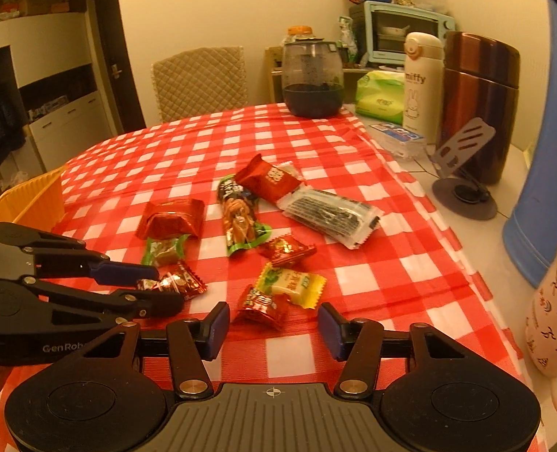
Q: Would you say the surface at (467, 219) sits under 500 millimeters away from the camera? True or false?
A: true
Q: the red candy at (261, 306) further from lens than the surface at (349, 60)
True or false?
A: false
Q: Roughly how much farther back than the surface at (422, 364) is the surface at (243, 260)?
A: About 162 millimeters.
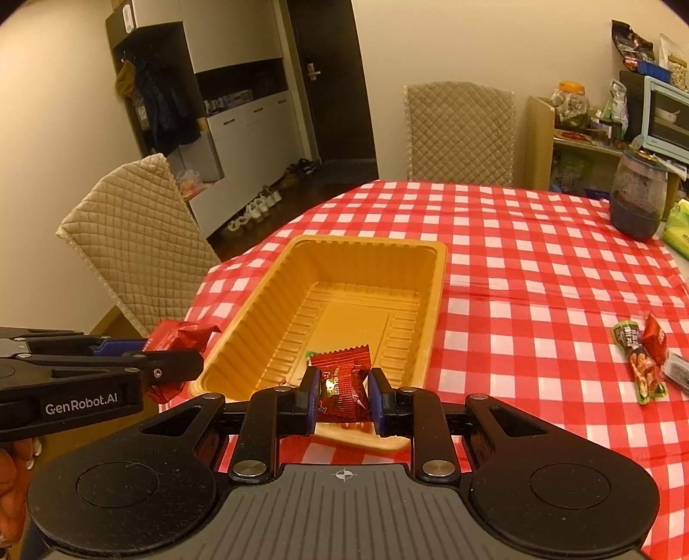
Q: Would you say the surface at (514, 374) sits under 500 millimeters away from the camera? True or false?
A: true
Q: the surface at (416, 68) further from lens than the surface at (237, 469)
True or false?
A: true
Q: Roughly how much farther back than the dark red candy packet at (342, 389) is the surface at (125, 92)?
A: About 1314 millimeters.
